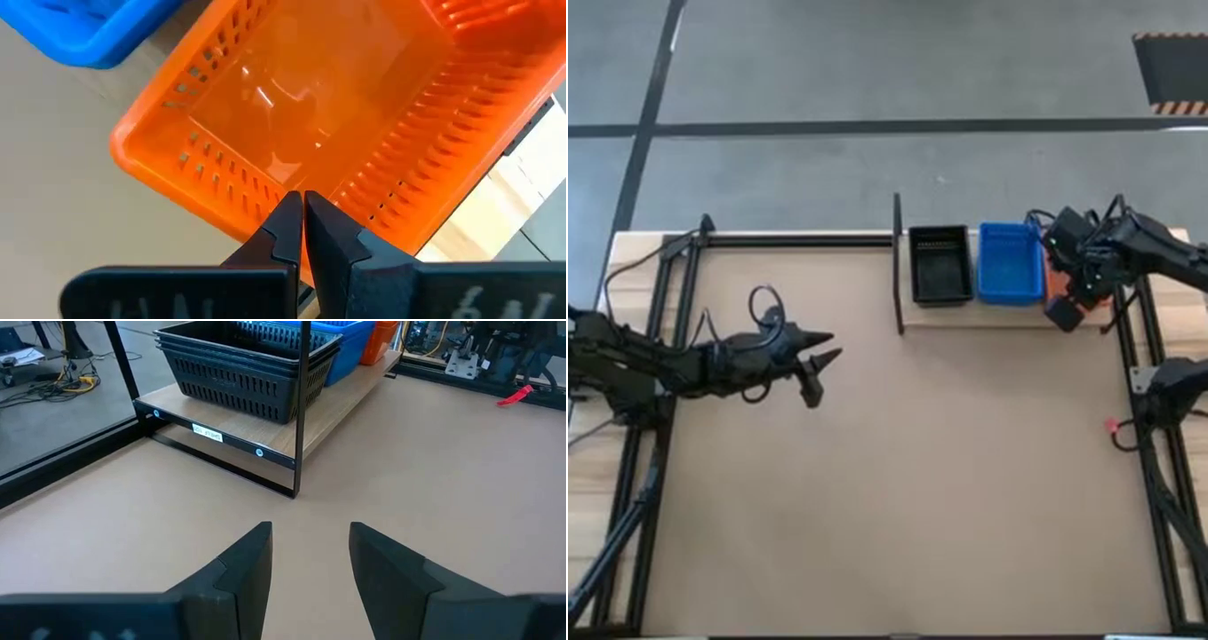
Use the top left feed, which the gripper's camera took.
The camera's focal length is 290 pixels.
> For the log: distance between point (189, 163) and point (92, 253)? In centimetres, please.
13.6
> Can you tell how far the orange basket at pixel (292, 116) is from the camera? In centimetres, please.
20.1
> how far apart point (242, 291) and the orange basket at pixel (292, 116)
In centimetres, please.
17.3
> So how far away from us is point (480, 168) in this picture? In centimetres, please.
14.7
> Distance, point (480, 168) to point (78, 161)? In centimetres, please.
24.2
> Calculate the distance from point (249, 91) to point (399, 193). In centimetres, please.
11.5
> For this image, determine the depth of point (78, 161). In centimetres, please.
19.0
